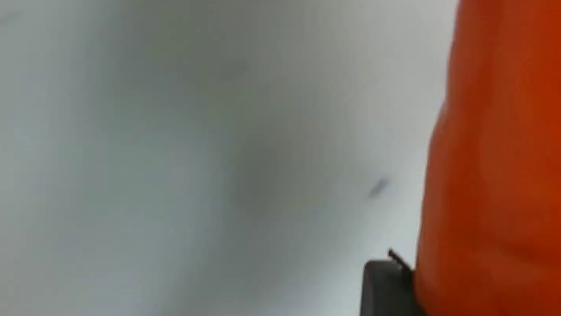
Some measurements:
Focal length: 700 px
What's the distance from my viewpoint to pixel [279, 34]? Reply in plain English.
From where the picture was taken, pixel [279, 34] is about 15.0 centimeters away.
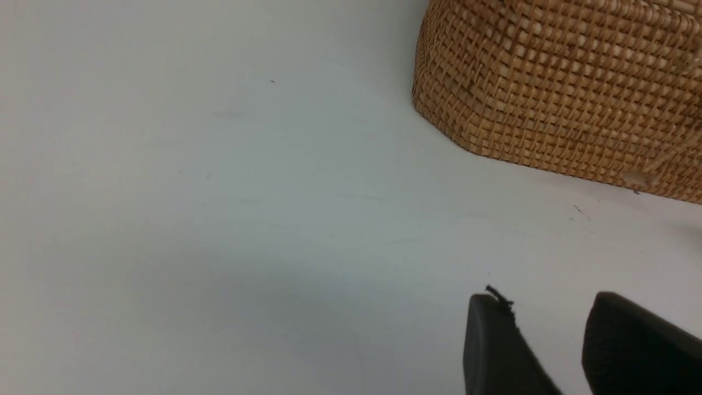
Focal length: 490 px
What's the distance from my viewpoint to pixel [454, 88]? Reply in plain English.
From where the picture was taken, pixel [454, 88] is about 32.6 centimeters away.
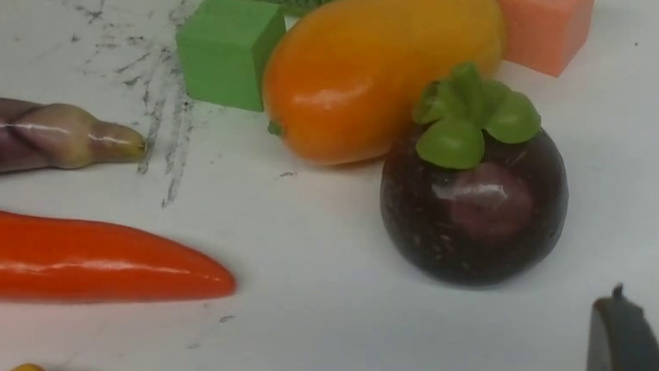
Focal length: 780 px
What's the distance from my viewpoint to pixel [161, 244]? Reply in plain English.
From where the picture was taken, pixel [161, 244] is about 27.3 centimeters away.
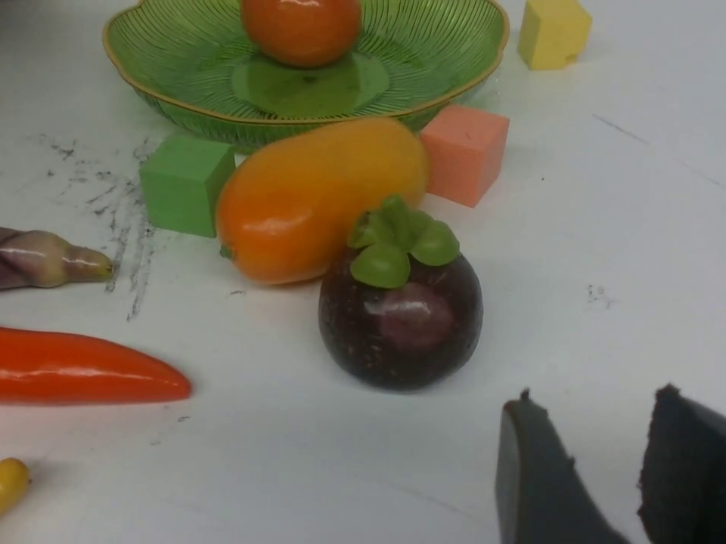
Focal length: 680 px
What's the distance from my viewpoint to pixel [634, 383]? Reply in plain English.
From where the picture was taken, pixel [634, 383] is about 27.8 centimeters away.
